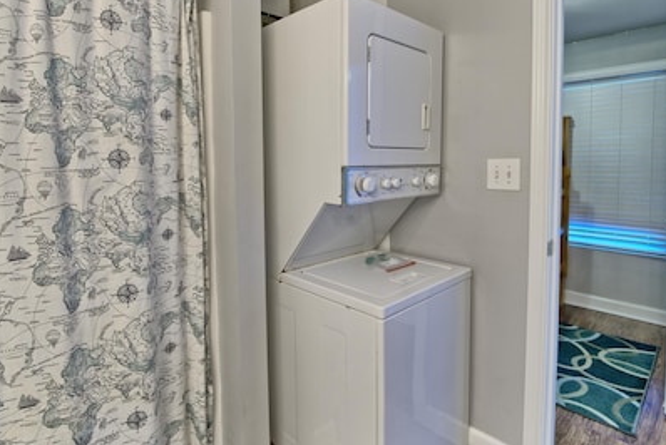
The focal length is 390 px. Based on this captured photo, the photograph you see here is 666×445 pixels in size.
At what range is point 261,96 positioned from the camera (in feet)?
4.88

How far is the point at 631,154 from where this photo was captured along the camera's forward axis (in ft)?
10.7

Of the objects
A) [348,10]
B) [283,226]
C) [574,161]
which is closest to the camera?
[348,10]

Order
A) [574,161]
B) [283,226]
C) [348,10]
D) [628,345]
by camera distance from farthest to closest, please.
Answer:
[574,161]
[628,345]
[283,226]
[348,10]

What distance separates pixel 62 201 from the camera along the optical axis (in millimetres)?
1142

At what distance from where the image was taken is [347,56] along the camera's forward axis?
50.6 inches

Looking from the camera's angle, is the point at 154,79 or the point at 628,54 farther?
the point at 628,54

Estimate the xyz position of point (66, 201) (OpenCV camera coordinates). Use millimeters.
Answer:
(-826, -69, 1149)

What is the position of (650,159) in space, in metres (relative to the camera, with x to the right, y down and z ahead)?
(2.51, -0.52, 3.18)

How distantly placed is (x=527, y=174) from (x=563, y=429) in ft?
4.42

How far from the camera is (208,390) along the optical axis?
1.58 metres

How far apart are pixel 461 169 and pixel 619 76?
247 cm

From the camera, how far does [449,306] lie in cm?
163

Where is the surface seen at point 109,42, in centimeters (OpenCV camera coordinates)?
(-73, -59, 117)

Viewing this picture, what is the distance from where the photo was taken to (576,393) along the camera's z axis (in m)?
2.34

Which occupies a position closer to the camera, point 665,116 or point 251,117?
point 251,117

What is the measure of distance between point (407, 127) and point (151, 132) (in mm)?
983

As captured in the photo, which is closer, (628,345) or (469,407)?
(469,407)

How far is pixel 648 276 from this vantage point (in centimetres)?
327

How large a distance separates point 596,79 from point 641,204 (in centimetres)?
110

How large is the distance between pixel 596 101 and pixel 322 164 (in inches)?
123

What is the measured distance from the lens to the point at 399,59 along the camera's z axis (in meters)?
1.48

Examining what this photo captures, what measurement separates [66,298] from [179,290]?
37cm
